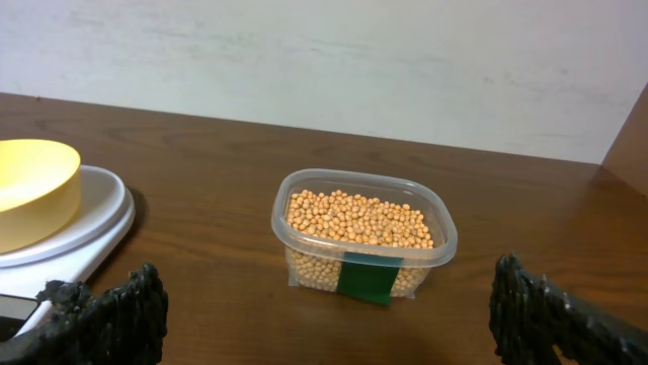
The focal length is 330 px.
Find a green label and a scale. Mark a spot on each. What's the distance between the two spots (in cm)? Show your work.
Green label: pixel (366, 283), depth ≈ 27.9 cm
Scale: pixel (64, 258), depth ≈ 26.4 cm
Offset across the image ≈ 24.8 cm
Depth offset = 27.9 - 26.4 = 1.5 cm
Distance = √(offset across the image² + depth offset²) = √(24.8² + 1.5²) = 24.8 cm
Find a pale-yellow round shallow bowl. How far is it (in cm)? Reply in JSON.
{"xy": [38, 162], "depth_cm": 30.0}
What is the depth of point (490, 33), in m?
0.547
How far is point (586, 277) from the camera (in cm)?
37.0
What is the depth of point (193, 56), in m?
0.556
